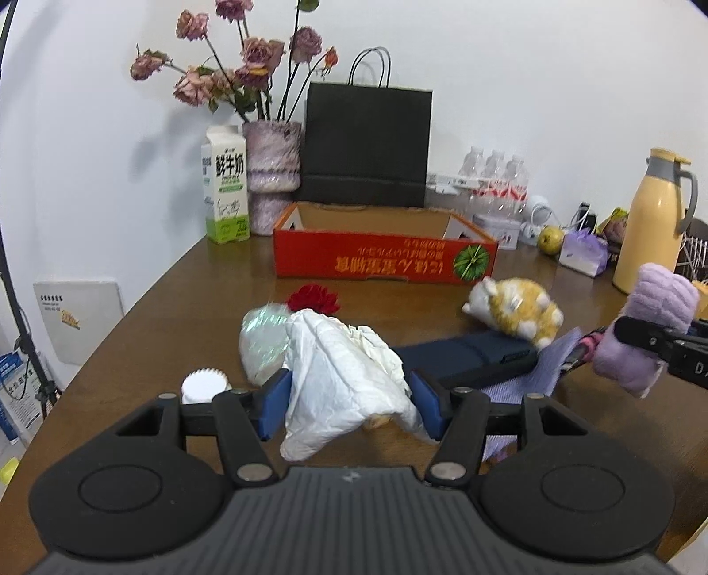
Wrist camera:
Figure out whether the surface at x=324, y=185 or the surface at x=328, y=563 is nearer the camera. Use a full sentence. Looking at the surface at x=328, y=563 and the surface at x=324, y=185, what sits nearer the lens is the surface at x=328, y=563.
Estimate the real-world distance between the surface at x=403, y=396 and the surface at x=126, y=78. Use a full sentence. Between the surface at x=403, y=396 and the surface at x=126, y=78, the distance is 957 mm.
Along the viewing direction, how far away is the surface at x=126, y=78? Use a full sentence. In this image, the depth of the surface at x=126, y=78 is roughly 563 mm.
